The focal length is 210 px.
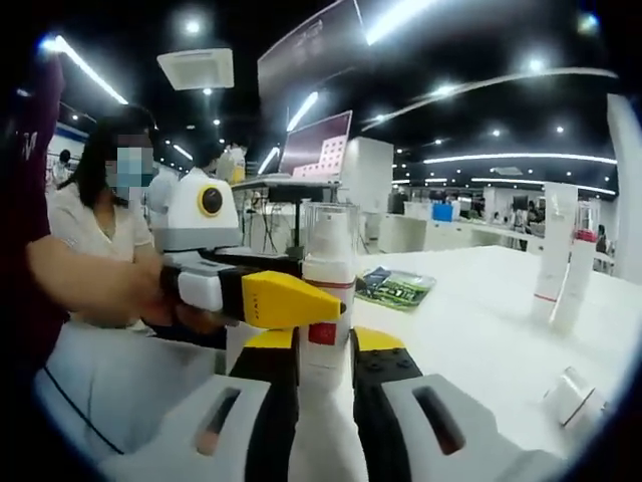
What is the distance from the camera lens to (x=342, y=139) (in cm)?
60.0

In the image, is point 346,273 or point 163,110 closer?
point 346,273

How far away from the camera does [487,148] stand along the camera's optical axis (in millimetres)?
3384

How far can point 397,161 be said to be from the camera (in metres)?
4.866

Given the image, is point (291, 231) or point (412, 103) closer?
point (291, 231)

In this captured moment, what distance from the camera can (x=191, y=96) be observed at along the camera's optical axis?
252.3 centimetres

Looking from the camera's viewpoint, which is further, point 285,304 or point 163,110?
point 163,110

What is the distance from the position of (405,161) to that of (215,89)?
14.593ft

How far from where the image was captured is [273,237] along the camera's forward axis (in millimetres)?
1776

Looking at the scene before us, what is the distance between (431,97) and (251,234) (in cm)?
317.4

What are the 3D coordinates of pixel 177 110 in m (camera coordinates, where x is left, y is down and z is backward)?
(2.911, -2.449, -2.862)

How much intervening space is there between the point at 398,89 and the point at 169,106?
4.125 metres

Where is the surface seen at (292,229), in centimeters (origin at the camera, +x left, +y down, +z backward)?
(28.0, -5.3, -179.9)

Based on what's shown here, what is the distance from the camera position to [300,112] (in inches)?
136.41

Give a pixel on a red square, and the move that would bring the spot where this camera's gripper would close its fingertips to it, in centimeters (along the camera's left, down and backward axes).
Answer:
[323, 333], offset (1.2, -0.2, 2.1)

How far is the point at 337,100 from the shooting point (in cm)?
326.7

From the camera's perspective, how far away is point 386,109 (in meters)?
3.299

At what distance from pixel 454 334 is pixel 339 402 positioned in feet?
0.493
